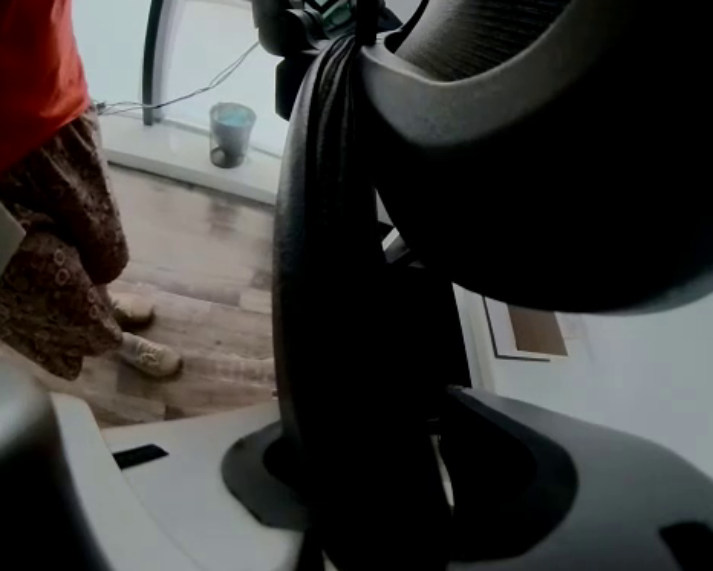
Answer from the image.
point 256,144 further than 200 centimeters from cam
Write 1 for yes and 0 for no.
0
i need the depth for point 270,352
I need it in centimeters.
Close to 91.4 centimeters.
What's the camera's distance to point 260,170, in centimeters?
About 120.7 centimeters.
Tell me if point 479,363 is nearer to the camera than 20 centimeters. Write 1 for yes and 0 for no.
0
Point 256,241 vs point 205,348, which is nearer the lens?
Closer: point 205,348
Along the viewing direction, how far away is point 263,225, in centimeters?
118.6 centimeters, roughly.
